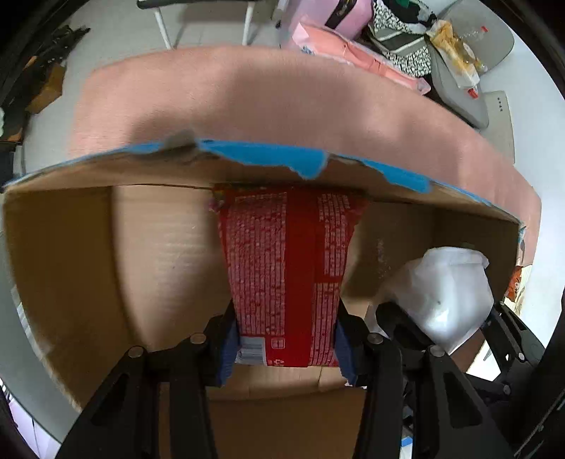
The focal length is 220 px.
As the crow flies, the surface at <245, 236> to the surface at <166, 273> is 10.7 centimetres.
The surface at <409, 271> is at a depth of 11.9 centimetres.
The range from the camera to the surface at <346, 70> is 15.0 centimetres.
The distance from the camera to the surface at <264, 202> is 9.7 centimetres.
The surface at <245, 236> appears at a camera distance of 9.2 centimetres.
